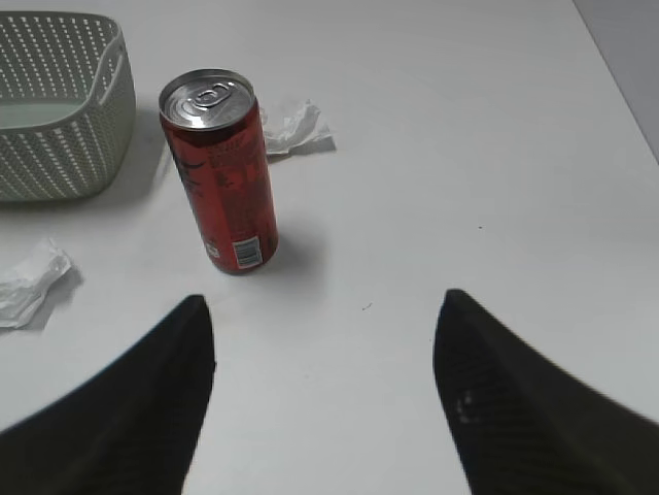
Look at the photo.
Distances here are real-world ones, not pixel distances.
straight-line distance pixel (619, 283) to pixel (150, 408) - 14 inches
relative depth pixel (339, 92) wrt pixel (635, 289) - 6 inches
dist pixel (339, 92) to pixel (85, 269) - 11 inches
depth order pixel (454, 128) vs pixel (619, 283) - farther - pixel (454, 128)
